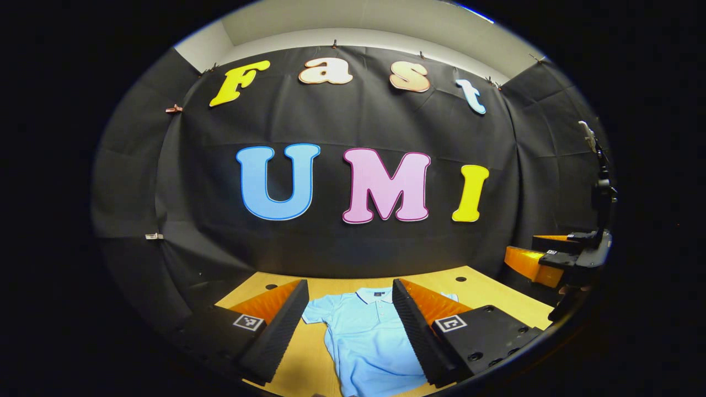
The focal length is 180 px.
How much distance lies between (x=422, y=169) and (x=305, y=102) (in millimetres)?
569

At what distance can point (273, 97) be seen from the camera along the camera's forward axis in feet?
1.893

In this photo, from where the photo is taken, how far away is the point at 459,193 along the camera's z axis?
0.684m

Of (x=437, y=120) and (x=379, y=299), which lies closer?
(x=379, y=299)

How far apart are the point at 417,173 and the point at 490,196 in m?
0.433

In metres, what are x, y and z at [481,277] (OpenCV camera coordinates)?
(0.573, 0.391, 0.595)

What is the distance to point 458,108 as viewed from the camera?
0.656 meters

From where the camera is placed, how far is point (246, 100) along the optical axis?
0.557 meters

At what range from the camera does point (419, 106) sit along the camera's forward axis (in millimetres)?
642

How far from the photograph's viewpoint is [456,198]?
685mm

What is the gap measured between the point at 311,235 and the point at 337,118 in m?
0.524

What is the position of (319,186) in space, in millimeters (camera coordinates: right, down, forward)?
(-135, -67, 631)

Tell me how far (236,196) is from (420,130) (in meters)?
0.797

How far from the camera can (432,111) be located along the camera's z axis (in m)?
0.648

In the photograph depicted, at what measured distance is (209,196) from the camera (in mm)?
567

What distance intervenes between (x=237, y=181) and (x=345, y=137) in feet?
1.512

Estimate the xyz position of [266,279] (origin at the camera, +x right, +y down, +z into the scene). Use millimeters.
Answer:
(-399, 389, 650)

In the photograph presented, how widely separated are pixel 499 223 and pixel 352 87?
1.031 m

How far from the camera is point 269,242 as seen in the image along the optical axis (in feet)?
2.125

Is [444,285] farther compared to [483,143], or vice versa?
[483,143]
